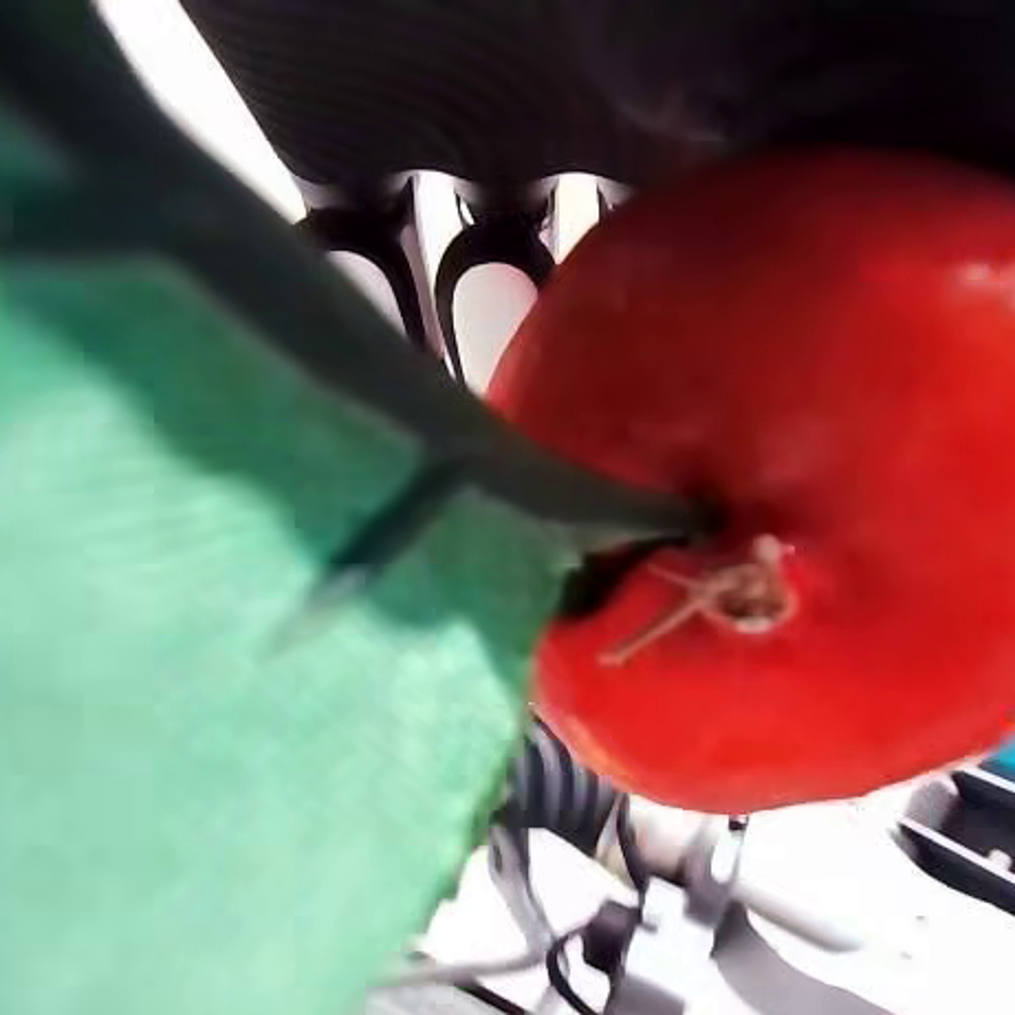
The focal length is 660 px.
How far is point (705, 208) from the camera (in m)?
0.059
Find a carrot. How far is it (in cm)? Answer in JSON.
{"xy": [864, 441], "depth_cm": 5.7}
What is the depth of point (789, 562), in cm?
6.2
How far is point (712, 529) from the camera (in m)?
0.063
